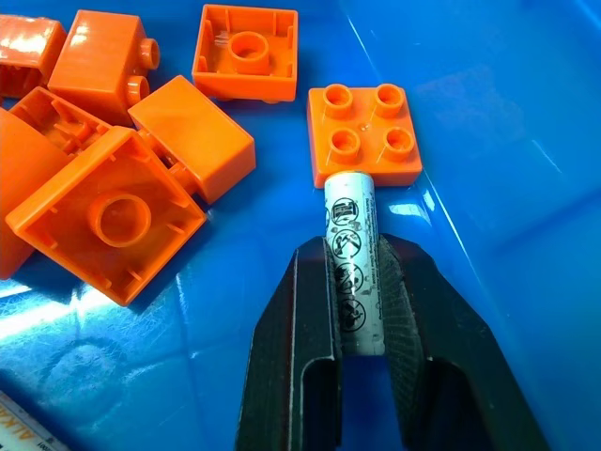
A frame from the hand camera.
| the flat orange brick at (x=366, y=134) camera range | 12 centimetres |
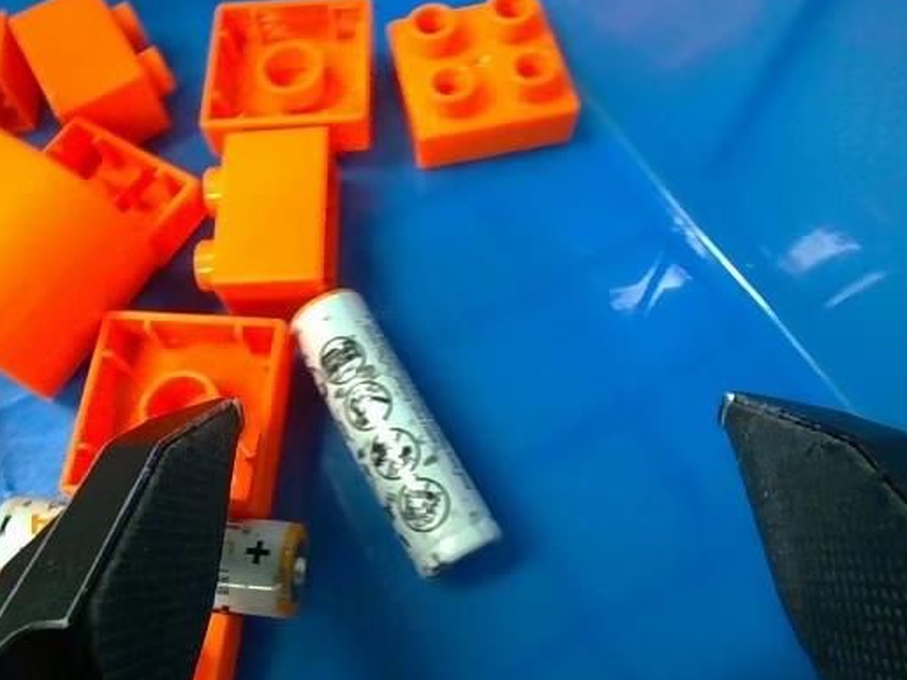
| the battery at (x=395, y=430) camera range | 11 centimetres |
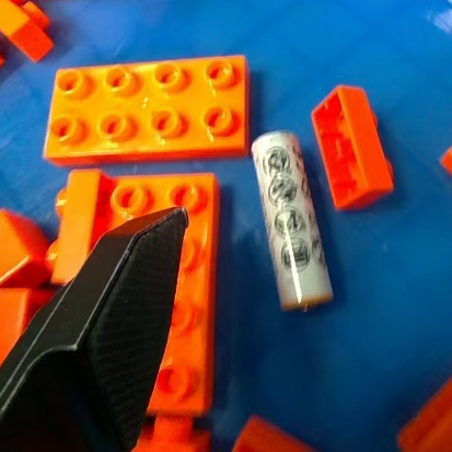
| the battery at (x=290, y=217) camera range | 11 centimetres |
